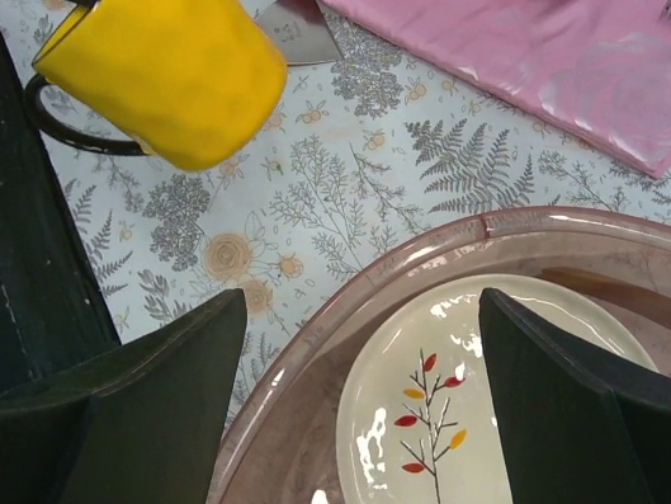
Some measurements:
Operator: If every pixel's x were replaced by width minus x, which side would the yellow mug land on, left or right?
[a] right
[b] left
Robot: [a] right
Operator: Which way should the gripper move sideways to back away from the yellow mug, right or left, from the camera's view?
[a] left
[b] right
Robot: [b] right
